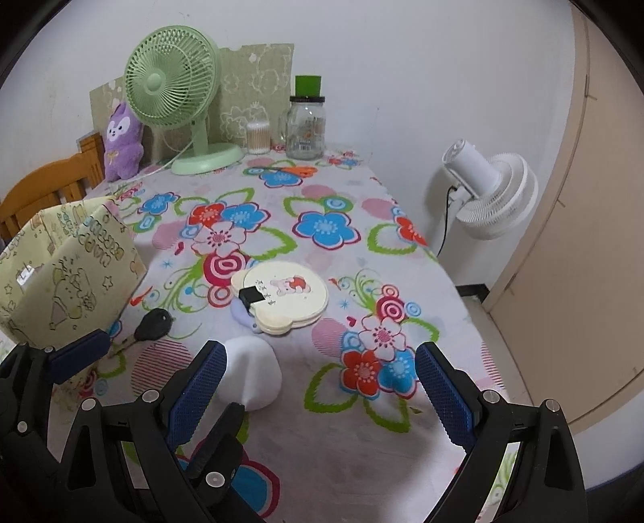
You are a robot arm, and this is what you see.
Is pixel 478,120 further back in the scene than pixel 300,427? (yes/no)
yes
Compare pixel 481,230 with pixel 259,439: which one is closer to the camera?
pixel 259,439
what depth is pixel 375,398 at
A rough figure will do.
15 cm
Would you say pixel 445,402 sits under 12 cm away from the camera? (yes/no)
yes
